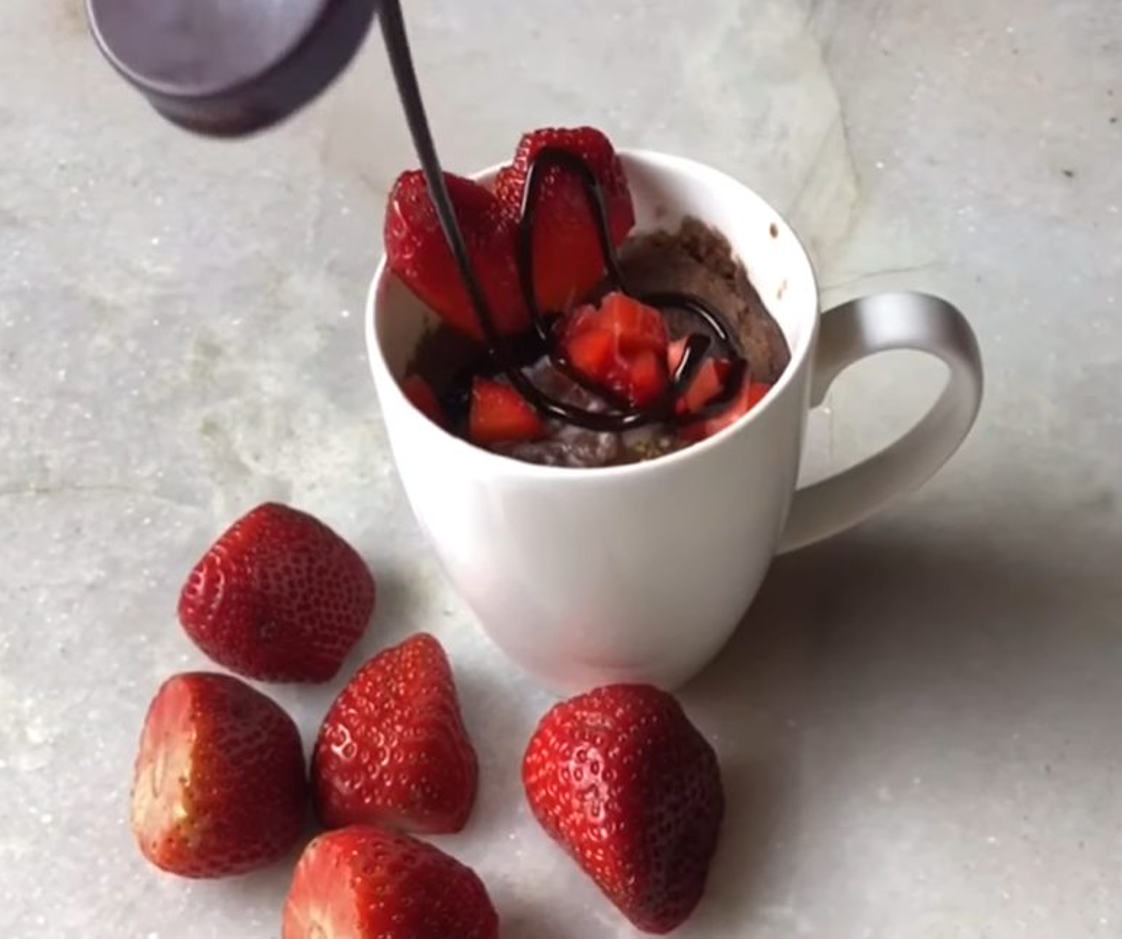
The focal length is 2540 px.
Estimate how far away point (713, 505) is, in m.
0.446
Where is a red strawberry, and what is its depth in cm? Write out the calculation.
Pixel: (630, 798)
Opposite edges: (584, 696), (683, 920)
Size in pixels = √((683 − 584)² + (920 − 696)²) = 245 px
Actual size ≈ 4.5 cm
Distance from the camera = focal length × actual size / size in pixels = 2540 × 4.5 / 245 = 46.7 cm
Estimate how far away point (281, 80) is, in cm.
37.3
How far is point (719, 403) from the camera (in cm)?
45.6
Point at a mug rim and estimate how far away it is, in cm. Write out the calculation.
Pixel: (639, 466)
Opposite edges: (399, 401), (814, 287)
Size in pixels = √((814 − 399)² + (401 − 287)²) = 430 px
Actual size ≈ 7.6 cm
Distance from the camera = focal length × actual size / size in pixels = 2540 × 7.6 / 430 = 44.9 cm
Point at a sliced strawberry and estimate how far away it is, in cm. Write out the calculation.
Pixel: (217, 779)
Opposite edges: (213, 673), (219, 877)
Size in pixels = √((219 − 213)² + (877 − 673)²) = 204 px
Actual size ≈ 3.8 cm
Distance from the camera = focal length × actual size / size in pixels = 2540 × 3.8 / 204 = 47.3 cm
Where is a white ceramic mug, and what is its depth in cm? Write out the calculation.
Pixel: (681, 505)
Opposite edges: (459, 588), (952, 309)
Size in pixels = √((952 − 459)² + (588 − 309)²) = 566 px
Actual size ≈ 10.3 cm
Distance from the camera = focal length × actual size / size in pixels = 2540 × 10.3 / 566 = 46.2 cm
